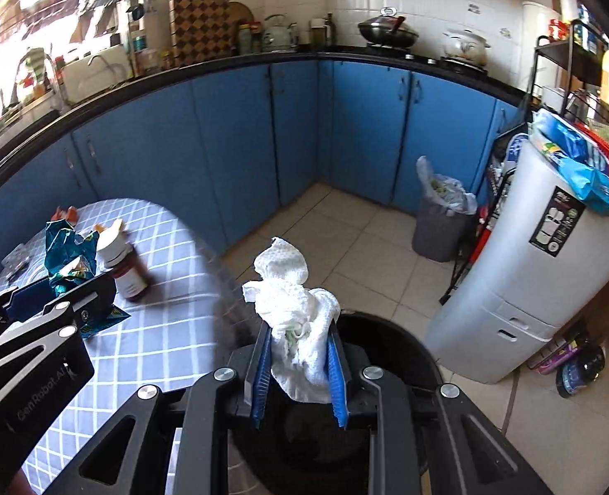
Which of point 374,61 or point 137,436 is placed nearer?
point 137,436

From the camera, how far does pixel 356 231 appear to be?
1.193m

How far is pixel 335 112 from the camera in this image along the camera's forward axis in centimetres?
113.6

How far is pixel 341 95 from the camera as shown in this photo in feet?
3.473

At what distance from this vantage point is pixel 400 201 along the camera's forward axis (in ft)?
4.084

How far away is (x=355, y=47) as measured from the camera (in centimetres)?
123.2

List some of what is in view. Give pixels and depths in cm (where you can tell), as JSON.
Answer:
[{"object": "grey lined bin", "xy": [439, 224], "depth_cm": 93.1}, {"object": "open black trash bin", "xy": [381, 340], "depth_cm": 28.2}, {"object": "brown bottle", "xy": [126, 272], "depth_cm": 18.7}, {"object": "white appliance", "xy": [525, 286]}]

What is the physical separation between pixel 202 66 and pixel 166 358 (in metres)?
0.782

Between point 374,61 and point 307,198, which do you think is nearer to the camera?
point 374,61

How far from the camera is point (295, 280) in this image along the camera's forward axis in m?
0.123

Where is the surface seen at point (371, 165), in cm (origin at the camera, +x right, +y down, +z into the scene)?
(33.7, -41.7, 121.3)

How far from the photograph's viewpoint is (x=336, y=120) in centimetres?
116.5

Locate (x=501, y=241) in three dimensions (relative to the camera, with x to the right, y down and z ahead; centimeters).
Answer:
(44.2, -2.0, 44.9)

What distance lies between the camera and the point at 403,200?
1236 millimetres

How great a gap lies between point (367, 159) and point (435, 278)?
0.659 meters

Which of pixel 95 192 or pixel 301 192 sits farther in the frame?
pixel 301 192

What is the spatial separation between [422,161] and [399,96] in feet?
1.056

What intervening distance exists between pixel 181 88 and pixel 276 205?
0.752 metres
